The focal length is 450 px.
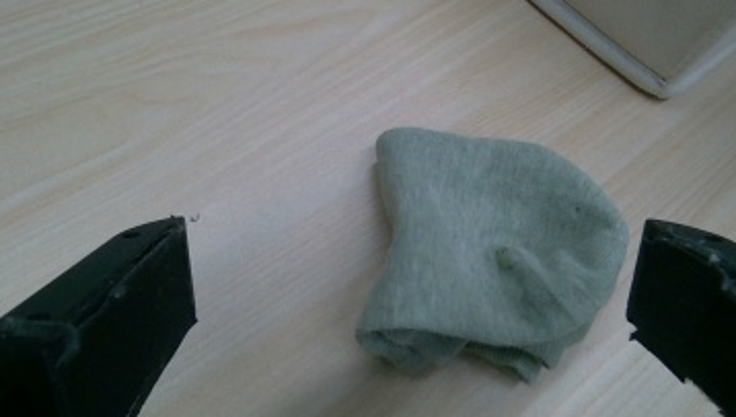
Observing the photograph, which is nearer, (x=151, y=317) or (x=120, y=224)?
(x=151, y=317)

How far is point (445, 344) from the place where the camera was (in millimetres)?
135

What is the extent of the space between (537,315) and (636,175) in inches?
4.11

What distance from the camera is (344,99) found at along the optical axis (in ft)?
0.636

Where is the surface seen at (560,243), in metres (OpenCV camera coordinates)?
(0.060, 0.011, 0.139)

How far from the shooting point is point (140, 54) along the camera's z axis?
0.633 feet

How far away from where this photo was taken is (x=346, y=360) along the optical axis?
0.480 ft

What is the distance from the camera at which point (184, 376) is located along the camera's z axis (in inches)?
5.47

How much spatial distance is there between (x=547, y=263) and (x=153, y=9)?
201 mm

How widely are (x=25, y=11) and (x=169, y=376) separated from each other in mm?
176

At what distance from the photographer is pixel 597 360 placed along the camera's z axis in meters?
0.155

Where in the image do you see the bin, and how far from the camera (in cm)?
(654, 25), 19.2 cm

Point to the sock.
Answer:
(494, 249)

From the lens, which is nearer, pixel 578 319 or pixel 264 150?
pixel 578 319

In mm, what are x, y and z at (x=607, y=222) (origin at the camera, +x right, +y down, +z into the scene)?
(71, 4, 132)

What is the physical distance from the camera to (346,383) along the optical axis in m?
0.143

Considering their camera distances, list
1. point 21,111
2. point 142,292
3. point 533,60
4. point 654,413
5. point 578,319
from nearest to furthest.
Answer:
point 142,292
point 578,319
point 654,413
point 21,111
point 533,60

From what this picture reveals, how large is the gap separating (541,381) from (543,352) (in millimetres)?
22

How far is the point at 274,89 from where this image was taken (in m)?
0.192
